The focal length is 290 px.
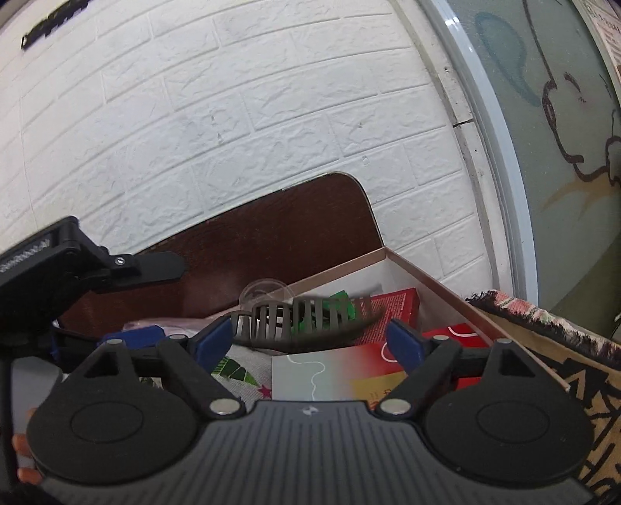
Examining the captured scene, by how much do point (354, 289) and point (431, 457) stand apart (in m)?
0.283

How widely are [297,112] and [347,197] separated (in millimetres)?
141

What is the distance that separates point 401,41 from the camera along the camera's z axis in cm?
36.3

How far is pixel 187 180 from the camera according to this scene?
350mm

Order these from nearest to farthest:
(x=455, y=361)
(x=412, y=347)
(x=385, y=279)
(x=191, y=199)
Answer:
(x=455, y=361), (x=412, y=347), (x=385, y=279), (x=191, y=199)

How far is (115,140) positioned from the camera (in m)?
0.322

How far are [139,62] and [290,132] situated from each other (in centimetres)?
26.9

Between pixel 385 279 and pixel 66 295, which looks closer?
pixel 66 295

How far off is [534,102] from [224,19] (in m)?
0.586

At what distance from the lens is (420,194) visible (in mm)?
401

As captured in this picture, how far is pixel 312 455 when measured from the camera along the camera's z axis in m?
0.043

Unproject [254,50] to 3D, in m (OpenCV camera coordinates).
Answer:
(-0.082, -0.290, 0.335)

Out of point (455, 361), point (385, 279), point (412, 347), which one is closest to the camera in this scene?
point (455, 361)

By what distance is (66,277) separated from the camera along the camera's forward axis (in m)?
0.091

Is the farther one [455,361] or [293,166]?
[293,166]

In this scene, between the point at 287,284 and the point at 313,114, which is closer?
the point at 287,284

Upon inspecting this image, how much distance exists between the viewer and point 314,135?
0.367 m

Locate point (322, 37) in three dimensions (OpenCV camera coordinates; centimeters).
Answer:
(1.6, -32.4, 34.6)

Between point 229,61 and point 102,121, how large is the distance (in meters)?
0.210

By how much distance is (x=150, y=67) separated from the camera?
31.3cm

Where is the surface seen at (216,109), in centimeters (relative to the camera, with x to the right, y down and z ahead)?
(-12.8, -19.3, 34.2)

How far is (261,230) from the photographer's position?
329 millimetres

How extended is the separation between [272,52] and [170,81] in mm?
152
